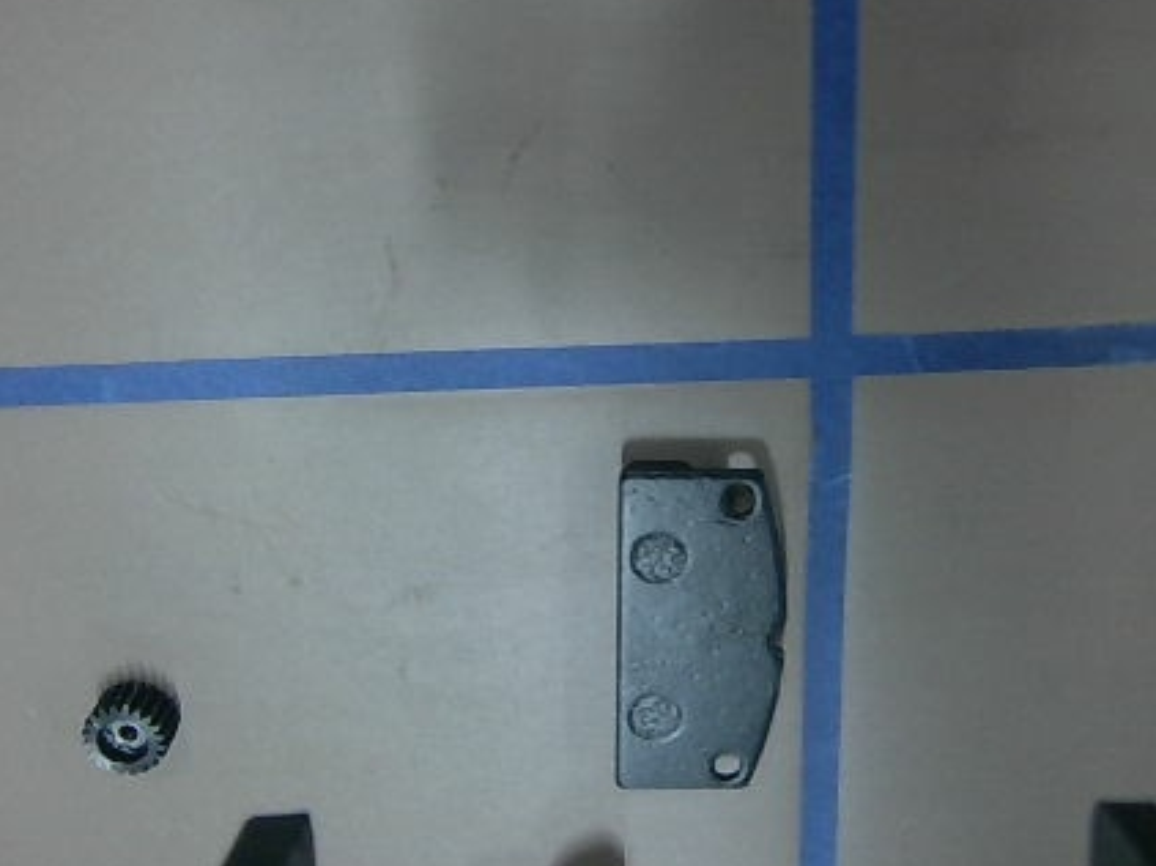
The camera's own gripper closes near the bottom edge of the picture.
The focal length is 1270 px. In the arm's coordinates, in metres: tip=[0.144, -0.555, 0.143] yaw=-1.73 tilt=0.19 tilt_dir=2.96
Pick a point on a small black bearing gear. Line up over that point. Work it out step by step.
Small black bearing gear: at (130, 730)
Where the gripper would land: (653, 435)
Offset right in the picture ≈ -0.136 m
Offset up in the picture ≈ -0.078 m
Picture right, in the arm's axes = (cos(yaw), sin(yaw)) = (cos(-1.73), sin(-1.73)) = (-0.159, -0.987)
Picture up, in the arm's axes = (-sin(yaw), cos(yaw)) = (0.987, -0.159)
Move = offset right × picture right + offset up × picture up = -0.136 × (-0.159, -0.987) + (-0.078) × (0.987, -0.159) = (-0.055, 0.147) m
Target = tip + move = (0.144, -0.555) + (-0.055, 0.147) = (0.089, -0.408) m
Distance to move = √((-0.055)² + 0.147²) = 0.157 m
Already lined up (within 0.02 m)? 0.157 ≥ 0.02, so no
